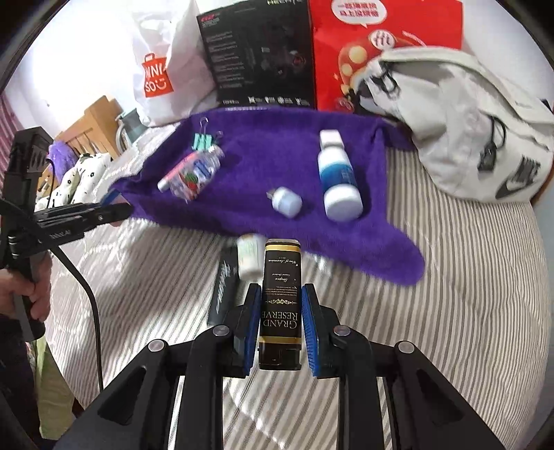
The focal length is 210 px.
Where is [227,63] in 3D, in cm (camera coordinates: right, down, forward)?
(-10.4, -33.1, 29.9)

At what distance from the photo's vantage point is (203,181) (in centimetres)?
24.6

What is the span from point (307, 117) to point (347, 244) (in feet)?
0.71

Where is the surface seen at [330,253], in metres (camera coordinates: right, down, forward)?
(0.041, 0.015, 0.176)

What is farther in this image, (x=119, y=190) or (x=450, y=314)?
(x=119, y=190)

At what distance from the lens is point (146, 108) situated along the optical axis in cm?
35.9

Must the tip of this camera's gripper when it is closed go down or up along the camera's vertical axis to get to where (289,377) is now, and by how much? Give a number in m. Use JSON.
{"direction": "down", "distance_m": 0.076}

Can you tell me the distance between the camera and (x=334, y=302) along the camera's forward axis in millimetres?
171

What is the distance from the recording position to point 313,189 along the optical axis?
0.763 feet

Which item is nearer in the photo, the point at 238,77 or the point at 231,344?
the point at 231,344

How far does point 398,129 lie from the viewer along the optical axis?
236 millimetres

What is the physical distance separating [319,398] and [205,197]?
24.7 centimetres

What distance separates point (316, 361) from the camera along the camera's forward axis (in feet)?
0.22

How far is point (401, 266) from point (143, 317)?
0.838 feet

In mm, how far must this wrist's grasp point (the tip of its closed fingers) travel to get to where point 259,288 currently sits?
20

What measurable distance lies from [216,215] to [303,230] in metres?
0.08

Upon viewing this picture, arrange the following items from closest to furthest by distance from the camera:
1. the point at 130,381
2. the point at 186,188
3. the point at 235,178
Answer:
the point at 130,381
the point at 186,188
the point at 235,178

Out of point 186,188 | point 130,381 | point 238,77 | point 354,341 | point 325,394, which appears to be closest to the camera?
point 130,381

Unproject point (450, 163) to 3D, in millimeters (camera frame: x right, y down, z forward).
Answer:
(193, -82, 176)

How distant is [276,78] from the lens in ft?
1.01

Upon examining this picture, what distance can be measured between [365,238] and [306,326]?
9.1cm

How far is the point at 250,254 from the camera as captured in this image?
0.570ft

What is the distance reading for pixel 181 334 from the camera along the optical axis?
16.8 cm

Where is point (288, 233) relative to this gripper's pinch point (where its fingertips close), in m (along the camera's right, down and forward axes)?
(0.005, -0.039, 0.044)

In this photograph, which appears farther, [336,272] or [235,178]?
[235,178]

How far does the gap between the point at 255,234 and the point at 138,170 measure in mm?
320

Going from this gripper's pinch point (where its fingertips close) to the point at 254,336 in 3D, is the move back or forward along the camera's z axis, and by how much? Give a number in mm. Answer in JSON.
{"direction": "back", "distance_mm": 44}
